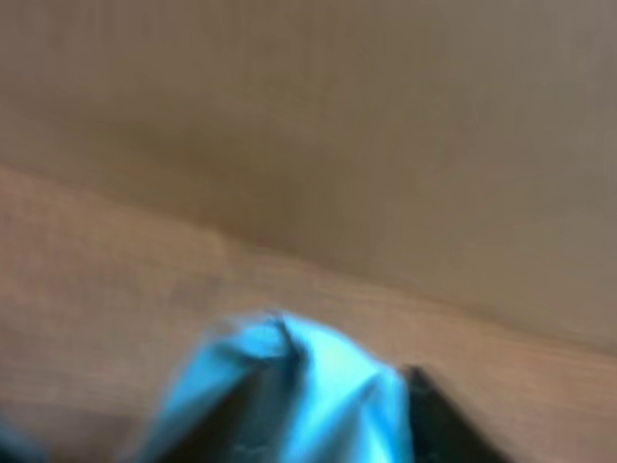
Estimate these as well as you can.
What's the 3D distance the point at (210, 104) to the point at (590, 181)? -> 0.259 m
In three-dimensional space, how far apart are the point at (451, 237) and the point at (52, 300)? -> 0.309 m
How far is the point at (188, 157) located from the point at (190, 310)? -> 0.120 m
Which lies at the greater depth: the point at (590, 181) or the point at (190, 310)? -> The point at (190, 310)
